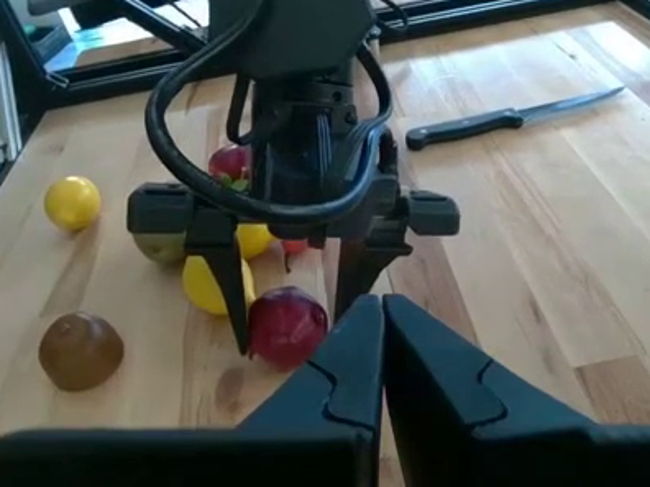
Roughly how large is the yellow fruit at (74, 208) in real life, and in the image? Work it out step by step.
Real size ≈ 4.3 cm
Opposite edges: (65, 180), (81, 228)
Size in the image = √((81 − 65)² + (228 − 180)²) = 51 px
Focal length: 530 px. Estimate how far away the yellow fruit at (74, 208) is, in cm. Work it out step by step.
Distance = focal length × real size / size in the image = 530 × 4.3 / 51 = 44.7 cm
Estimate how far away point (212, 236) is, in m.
0.27
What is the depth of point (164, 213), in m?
0.26
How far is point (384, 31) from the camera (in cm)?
64.2
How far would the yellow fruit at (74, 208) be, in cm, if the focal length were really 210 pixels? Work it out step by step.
Distance = focal length × real size / size in the image = 210 × 4.3 / 51 = 17.7 cm
